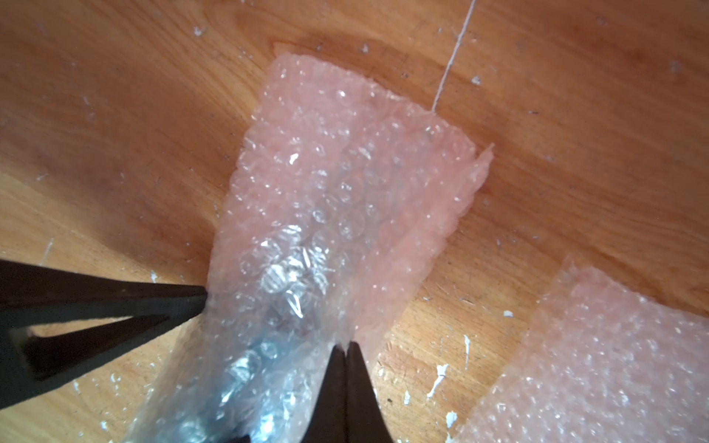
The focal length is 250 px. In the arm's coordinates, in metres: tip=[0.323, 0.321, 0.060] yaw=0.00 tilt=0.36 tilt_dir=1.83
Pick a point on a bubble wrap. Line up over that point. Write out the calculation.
Bubble wrap: at (606, 374)
Where the gripper would land: (355, 311)
Offset right in the picture: about 0.132 m
Offset up in the picture: about -0.029 m
Picture right, in the arm's axes = (cos(yaw), sin(yaw)) = (cos(0.00), sin(0.00)) = (1.000, 0.000)
Picture up, in the arm's axes = (-sin(yaw), cos(yaw)) = (0.000, 1.000)
Move = offset right * picture right + offset up * picture up = 0.132 * (1.000, 0.000) + (-0.029) * (0.000, 1.000) = (0.132, -0.029) m
Target = tip + move = (0.323, 0.321) + (0.132, -0.029) = (0.455, 0.292) m
Length of the move = sqrt(0.132^2 + (-0.029)^2) = 0.135 m
Lined up already (within 0.02 m)? 0.135 >= 0.02, so no
